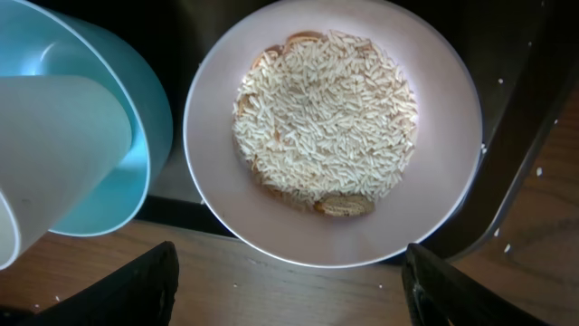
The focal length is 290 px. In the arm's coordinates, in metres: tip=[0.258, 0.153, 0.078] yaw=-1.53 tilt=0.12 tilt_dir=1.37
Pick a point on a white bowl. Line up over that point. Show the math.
White bowl: pixel (308, 239)
Where the gripper would land: (303, 174)
Offset right in the image ≈ 0.005 m
Offset up in the image ≈ -0.028 m
Image right, in the arm's axes = (cos(yaw), sin(yaw)) = (cos(-1.53), sin(-1.53)) = (0.041, -0.999)
Image up, in the arm's axes = (-sin(yaw), cos(yaw)) = (0.999, 0.041)
Move = offset right × image right + offset up × image up = 0.005 × (0.041, -0.999) + (-0.028) × (0.999, 0.041) = (-0.028, -0.006) m
Target = tip + move = (0.258, 0.153) + (-0.028, -0.006) = (0.230, 0.147) m
Distance to move = √((-0.028)² + (-0.006)²) = 0.029 m
Lined up before moving (within 0.02 m)? 0.029 ≥ 0.02, so no
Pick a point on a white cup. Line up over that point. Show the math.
White cup: pixel (65, 126)
Where the gripper would land: (303, 174)
Offset right in the image ≈ -0.104 m
Offset up in the image ≈ 0.033 m
Image right, in the arm's axes = (cos(yaw), sin(yaw)) = (cos(-1.53), sin(-1.53)) = (0.041, -0.999)
Image up, in the arm's axes = (-sin(yaw), cos(yaw)) = (0.999, 0.041)
Move = offset right × image right + offset up × image up = -0.104 × (0.041, -0.999) + 0.033 × (0.999, 0.041) = (0.029, 0.105) m
Target = tip + move = (0.258, 0.153) + (0.029, 0.105) = (0.287, 0.258) m
Distance to move = √(0.029² + 0.105²) = 0.109 m
Lined up before moving (within 0.02 m)? 0.109 ≥ 0.02, so no
